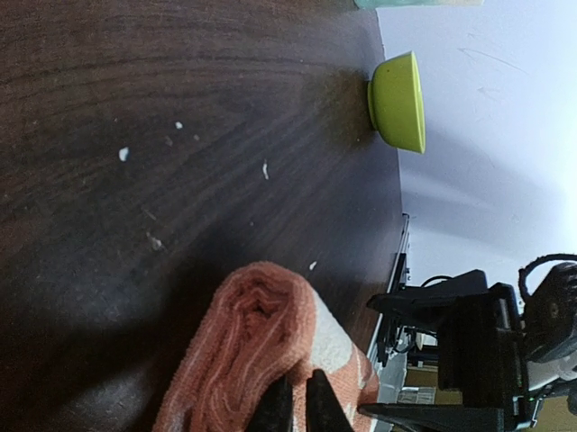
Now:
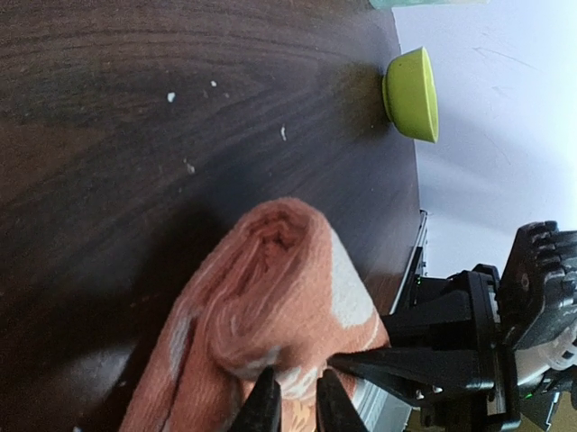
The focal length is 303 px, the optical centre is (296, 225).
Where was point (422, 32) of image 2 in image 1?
[407, 32]
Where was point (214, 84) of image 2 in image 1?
[179, 125]
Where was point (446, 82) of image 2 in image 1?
[430, 84]
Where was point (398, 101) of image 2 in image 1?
[385, 110]
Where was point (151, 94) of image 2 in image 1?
[97, 155]
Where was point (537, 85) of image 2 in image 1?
[524, 88]
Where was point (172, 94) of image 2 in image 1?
[125, 151]
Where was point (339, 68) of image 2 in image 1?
[325, 81]
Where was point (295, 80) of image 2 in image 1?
[277, 103]
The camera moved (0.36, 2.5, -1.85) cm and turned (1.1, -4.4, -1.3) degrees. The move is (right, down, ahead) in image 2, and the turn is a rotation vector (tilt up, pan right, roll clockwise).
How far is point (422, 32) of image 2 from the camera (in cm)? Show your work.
Same point in image 1: (407, 32)
Lens distortion: too large to triangulate
Estimated depth ≈ 42.6 cm
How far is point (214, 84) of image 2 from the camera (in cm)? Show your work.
Same point in image 1: (179, 125)
Lens distortion: too large to triangulate
Estimated depth ≈ 10.4 cm
